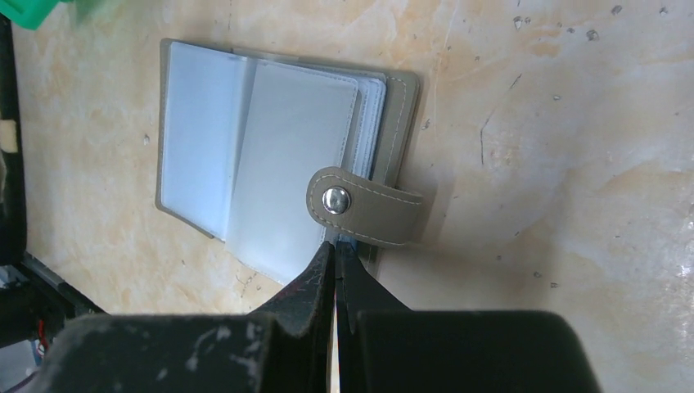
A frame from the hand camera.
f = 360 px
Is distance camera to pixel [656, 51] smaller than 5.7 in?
yes

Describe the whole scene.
A grey-brown card holder with pale, translucent sleeves lies open on a mottled beige surface, with its strap and round metal snap towards the gripper. The gripper's dark jaws reach in from the bottom edge. Part of a green object shows in the top left corner, and some dark items are along the left edge.

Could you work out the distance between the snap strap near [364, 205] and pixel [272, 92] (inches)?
2.9

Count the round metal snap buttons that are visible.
One snap button.

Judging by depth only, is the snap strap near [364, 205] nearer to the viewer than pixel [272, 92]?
yes

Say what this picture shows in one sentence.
A robot gripper's dark jaws are at the edge of an open grey-brown card holder with translucent sleeves, which lies on a worn beige surface.

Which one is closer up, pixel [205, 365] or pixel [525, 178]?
pixel [205, 365]

